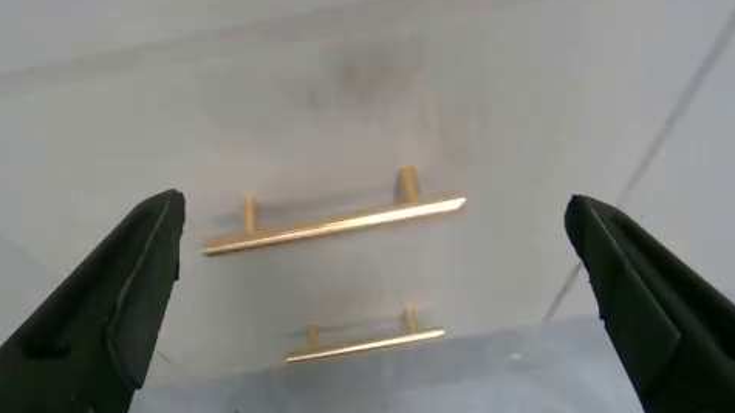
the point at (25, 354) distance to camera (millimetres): 71
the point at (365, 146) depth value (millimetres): 253
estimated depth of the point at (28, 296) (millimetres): 316
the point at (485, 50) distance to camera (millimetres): 217
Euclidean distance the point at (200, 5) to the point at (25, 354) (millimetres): 141
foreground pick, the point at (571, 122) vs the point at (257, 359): point at (571, 122)
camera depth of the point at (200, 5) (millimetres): 177
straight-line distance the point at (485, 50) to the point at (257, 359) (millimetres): 367
